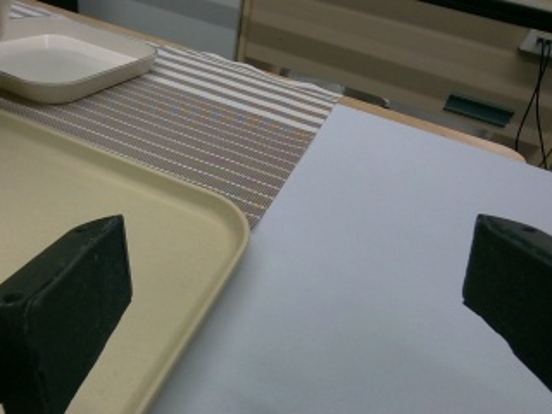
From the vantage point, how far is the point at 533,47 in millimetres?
1136

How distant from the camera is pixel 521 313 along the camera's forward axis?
77mm

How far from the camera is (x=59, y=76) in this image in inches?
12.60

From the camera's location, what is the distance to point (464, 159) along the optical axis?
1.151 ft

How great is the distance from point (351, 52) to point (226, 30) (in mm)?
477

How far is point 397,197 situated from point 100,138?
21.4cm

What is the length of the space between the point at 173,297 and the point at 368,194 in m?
0.16

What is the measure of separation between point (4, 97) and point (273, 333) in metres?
0.27

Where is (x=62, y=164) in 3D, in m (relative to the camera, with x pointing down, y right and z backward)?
(-0.026, -0.129, -0.222)

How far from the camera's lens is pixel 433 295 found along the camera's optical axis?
0.662 ft

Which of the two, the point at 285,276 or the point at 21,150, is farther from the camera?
the point at 21,150

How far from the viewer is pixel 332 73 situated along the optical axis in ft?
4.60

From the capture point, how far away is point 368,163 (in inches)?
12.14

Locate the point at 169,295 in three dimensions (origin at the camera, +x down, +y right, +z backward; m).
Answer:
(0.039, -0.047, -0.164)

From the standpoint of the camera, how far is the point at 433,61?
1.26m

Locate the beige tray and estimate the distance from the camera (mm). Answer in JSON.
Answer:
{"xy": [30, 199], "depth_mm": 194}

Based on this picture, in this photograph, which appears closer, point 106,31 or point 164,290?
point 164,290
